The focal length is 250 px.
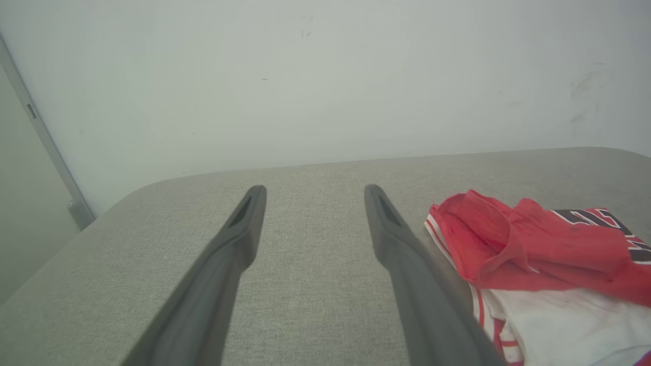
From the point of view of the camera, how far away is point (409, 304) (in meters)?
0.064

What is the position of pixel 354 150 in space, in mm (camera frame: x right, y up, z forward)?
(82, 68, 699)

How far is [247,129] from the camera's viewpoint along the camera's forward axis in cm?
66.1

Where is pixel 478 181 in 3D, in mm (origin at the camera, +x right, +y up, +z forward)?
(250, -11, 401)

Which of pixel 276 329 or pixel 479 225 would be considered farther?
pixel 479 225

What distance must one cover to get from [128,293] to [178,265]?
54mm

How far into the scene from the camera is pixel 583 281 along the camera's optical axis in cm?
19.6

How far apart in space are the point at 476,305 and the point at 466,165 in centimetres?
32.0

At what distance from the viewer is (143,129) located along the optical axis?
652 mm

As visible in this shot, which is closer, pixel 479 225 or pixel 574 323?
pixel 574 323

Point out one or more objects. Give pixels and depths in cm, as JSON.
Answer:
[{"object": "garment", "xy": [534, 254], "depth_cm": 21.1}]

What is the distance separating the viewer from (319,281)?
25.4cm

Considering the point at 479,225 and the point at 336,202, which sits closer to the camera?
the point at 479,225

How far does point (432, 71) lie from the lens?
2.003 feet

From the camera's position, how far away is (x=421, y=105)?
0.649 m

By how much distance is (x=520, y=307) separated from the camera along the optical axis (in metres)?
0.190

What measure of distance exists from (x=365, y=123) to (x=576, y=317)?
0.551 m

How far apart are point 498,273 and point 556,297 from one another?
5.3cm
